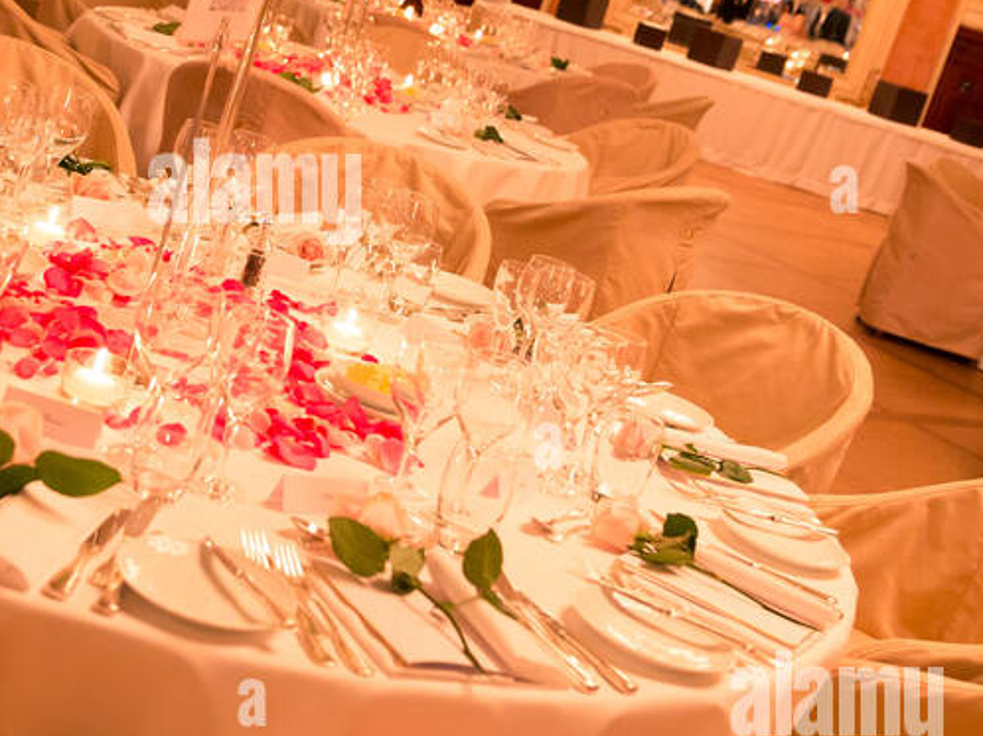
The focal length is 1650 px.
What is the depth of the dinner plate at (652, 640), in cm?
176.7
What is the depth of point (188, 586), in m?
1.591
